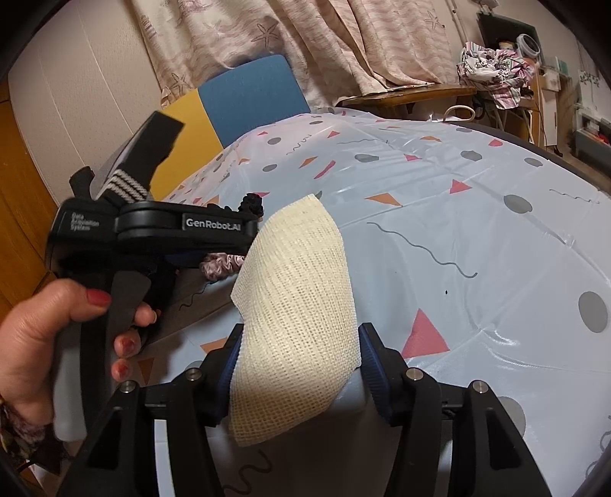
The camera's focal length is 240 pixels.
What depth does the camera see the surface at (284, 181) at, in cm? A rough figure will do. Leave out the unit.
33
What's the distance to the surface at (233, 453) from the camera position, in cm? A rough figure will do. Leave out the unit.
9
Which has the lower depth value, the surface at (146, 254) or the surface at (313, 409)?
surface at (313, 409)
